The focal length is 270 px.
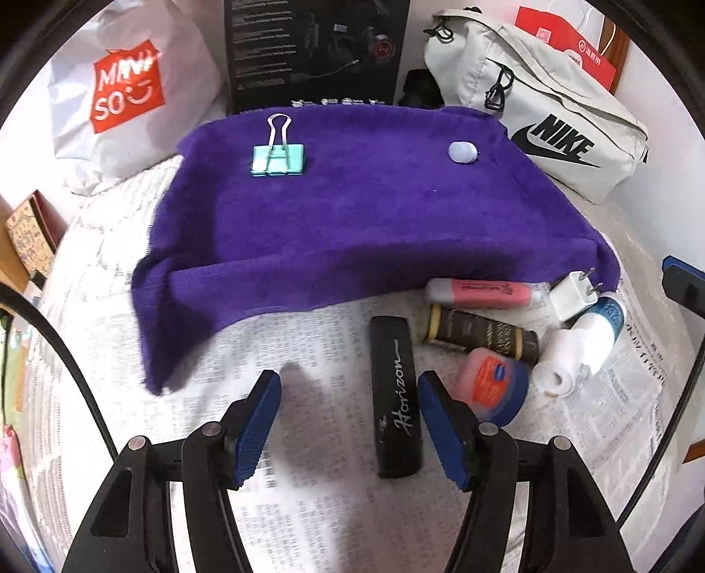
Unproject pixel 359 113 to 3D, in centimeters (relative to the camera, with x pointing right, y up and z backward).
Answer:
(1.1, 19.7, -22.7)

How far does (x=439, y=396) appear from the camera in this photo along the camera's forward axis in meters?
0.092

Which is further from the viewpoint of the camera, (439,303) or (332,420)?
(439,303)

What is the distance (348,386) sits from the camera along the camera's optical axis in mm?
129

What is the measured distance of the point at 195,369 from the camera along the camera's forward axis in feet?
0.413

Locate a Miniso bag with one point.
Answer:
[124, 88]

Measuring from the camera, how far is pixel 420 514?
3.80 inches

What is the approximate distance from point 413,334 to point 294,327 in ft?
0.212

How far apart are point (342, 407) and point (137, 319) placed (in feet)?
0.339

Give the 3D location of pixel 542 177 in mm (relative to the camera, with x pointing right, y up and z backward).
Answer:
(196, 130, -198)

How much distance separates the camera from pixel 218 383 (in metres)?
0.124

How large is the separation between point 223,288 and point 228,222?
7.9cm

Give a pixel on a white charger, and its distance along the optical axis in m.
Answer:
[571,298], 0.143 m

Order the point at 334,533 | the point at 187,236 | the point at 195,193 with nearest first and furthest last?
the point at 334,533 < the point at 187,236 < the point at 195,193

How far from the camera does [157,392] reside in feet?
0.339

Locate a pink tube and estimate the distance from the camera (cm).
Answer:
(480, 293), 14.7 cm

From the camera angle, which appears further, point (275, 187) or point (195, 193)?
point (275, 187)

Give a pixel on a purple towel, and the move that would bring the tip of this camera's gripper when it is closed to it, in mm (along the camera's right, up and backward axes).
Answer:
(353, 212), offset (4, 100, -51)

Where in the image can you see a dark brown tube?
(480, 335)

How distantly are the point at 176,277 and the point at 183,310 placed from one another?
0.017 m

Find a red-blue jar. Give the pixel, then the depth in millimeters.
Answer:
[491,384], 112 millimeters

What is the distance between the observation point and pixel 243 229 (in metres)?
0.169

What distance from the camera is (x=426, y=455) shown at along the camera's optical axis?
0.369 feet
